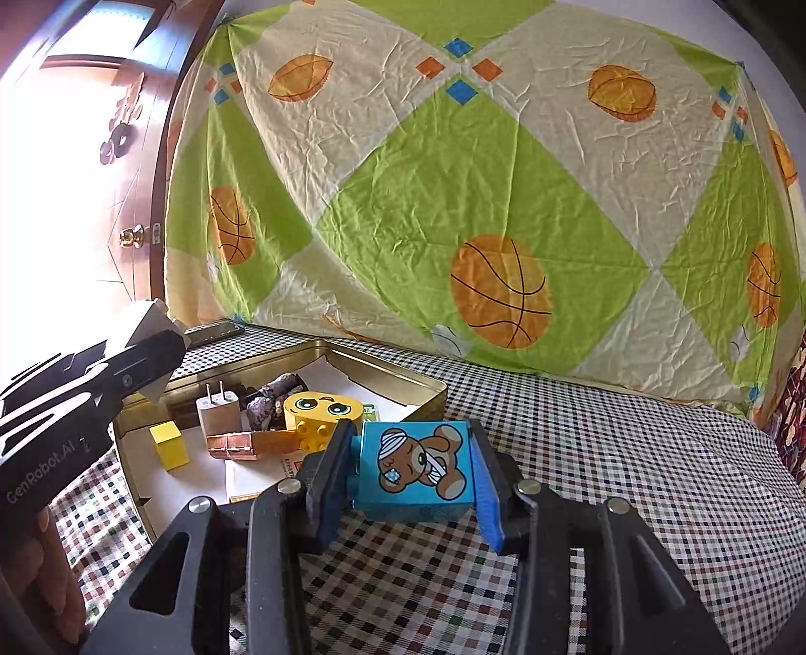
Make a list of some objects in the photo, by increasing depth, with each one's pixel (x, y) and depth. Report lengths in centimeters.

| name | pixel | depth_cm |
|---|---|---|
| yellow cube | [171, 447] | 18.3 |
| yellow toy block with eyes | [314, 415] | 20.9 |
| dark crumpled wrapper | [265, 412] | 22.7 |
| gold metal tray | [400, 384] | 34.1 |
| black smartphone | [199, 336] | 47.6 |

